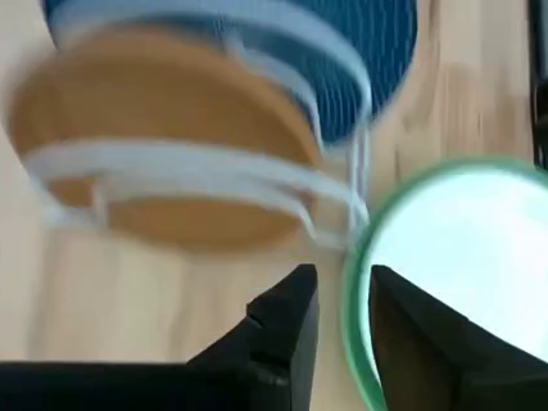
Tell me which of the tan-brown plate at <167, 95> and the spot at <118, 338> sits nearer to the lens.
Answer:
the tan-brown plate at <167, 95>
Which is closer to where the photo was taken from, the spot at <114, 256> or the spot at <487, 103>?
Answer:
the spot at <114, 256>
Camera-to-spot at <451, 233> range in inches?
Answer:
14.0 in
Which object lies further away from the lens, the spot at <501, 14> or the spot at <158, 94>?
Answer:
the spot at <501, 14>
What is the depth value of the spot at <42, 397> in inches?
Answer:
1.4 in
